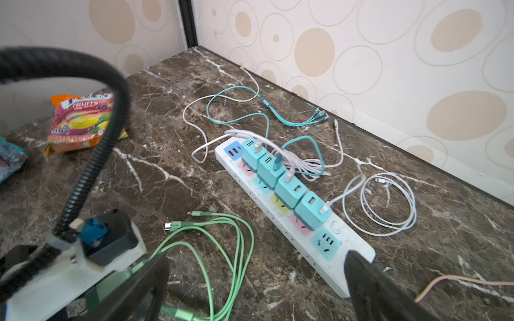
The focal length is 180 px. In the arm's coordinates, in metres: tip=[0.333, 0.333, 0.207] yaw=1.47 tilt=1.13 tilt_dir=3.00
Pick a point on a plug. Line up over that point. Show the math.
Plug: pixel (309, 207)
Spot straight below the gripper: (242, 290)
Error right in the picture ~ 0.085 m
Error up in the picture ~ 0.083 m
Picture right, in the arm's axes = (cos(yaw), sin(yaw)) = (cos(1.47), sin(1.47)) = (0.101, 0.995)
Picture up, in the arm's axes = (-sin(yaw), cos(yaw)) = (-0.995, 0.101)
Move = error right * picture right + error up * picture up = 0.085 * (0.101, 0.995) + 0.083 * (-0.995, 0.101) = (-0.074, 0.093) m
Target = tip + move = (0.333, 0.333) + (-0.074, 0.093) = (0.259, 0.426) m
Length of the move = sqrt((-0.074)**2 + 0.093**2) = 0.119 m
Lined up already (within 0.02 m)? 0.119 >= 0.02, so no
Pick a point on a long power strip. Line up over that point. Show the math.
Long power strip: pixel (324, 252)
Spot straight below the gripper: (242, 290)
Error right in the picture ~ 0.113 m
Error up in the picture ~ 0.041 m
Picture right, in the arm's axes = (cos(yaw), sin(yaw)) = (cos(1.47), sin(1.47)) = (0.101, 0.995)
Picture up, in the arm's axes = (-sin(yaw), cos(yaw)) = (-0.995, 0.101)
Move = error right * picture right + error up * picture up = 0.113 * (0.101, 0.995) + 0.041 * (-0.995, 0.101) = (-0.029, 0.117) m
Target = tip + move = (0.333, 0.333) + (-0.029, 0.117) = (0.304, 0.450) m
Length of the move = sqrt((-0.029)**2 + 0.117**2) = 0.121 m
Lined up already (within 0.02 m)? 0.121 >= 0.02, so no
